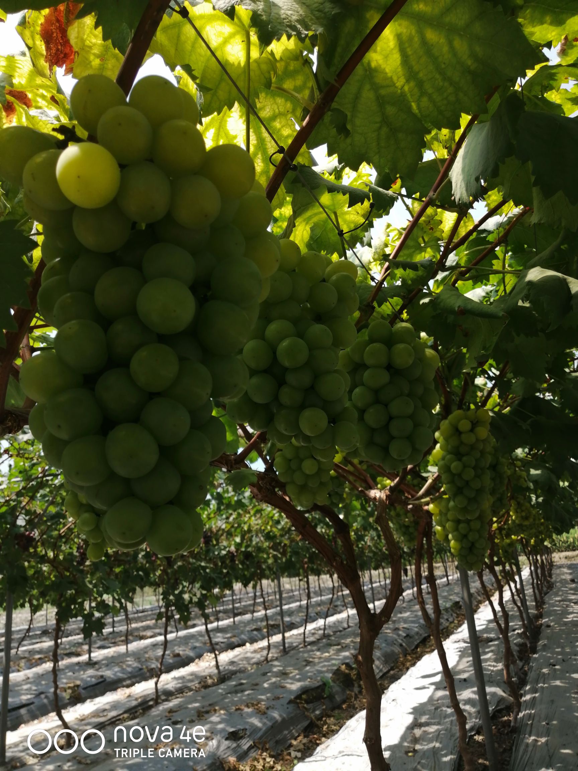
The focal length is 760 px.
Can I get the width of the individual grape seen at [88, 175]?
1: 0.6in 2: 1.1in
2
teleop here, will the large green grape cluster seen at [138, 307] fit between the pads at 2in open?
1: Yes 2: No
2
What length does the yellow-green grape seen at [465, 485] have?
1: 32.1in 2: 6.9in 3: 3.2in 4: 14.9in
2
